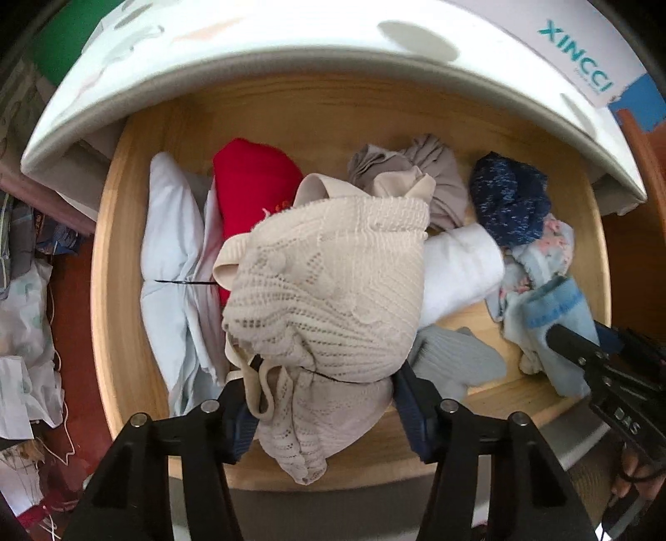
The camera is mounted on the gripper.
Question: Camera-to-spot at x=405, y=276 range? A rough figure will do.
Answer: around 9 cm

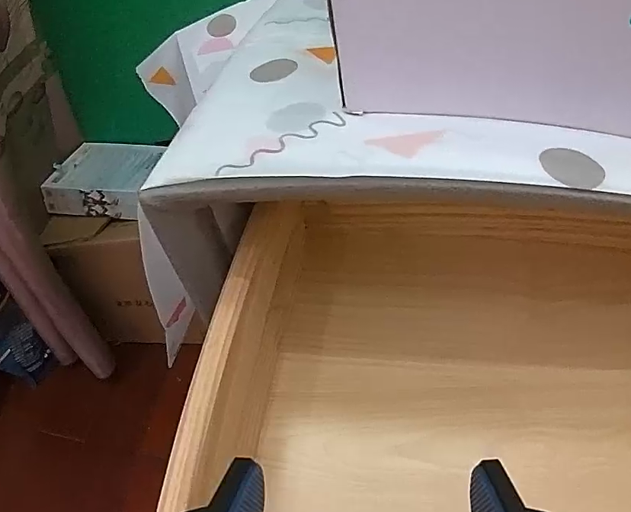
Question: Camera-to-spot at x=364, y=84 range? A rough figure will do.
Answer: around 21 cm

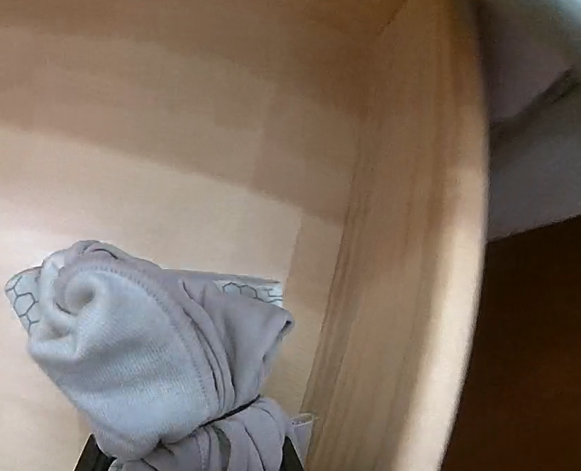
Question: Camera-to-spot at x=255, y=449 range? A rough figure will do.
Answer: around 8 cm

